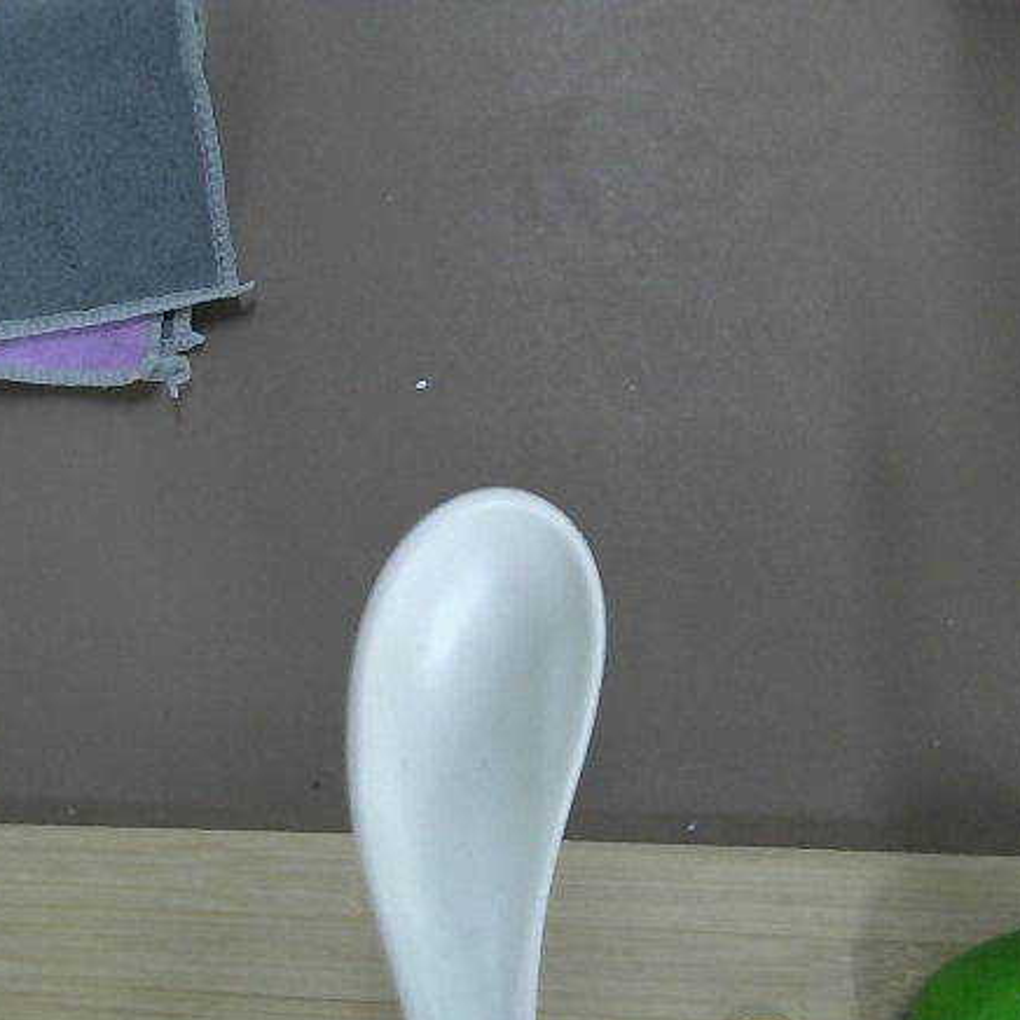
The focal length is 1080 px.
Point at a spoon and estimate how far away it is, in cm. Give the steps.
Location: (476, 684)
Opposite edges: (350, 787), (565, 820)
Size in the image = sqrt((565 - 350)^2 + (820 - 787)^2) = 218 px
Real size ≈ 3.0 cm
Distance = focal length * real size / size in the image = 1080 * 3.0 / 218 = 14.9 cm
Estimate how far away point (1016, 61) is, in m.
0.313
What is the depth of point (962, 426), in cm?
30.3
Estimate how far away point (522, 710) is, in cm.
15.3
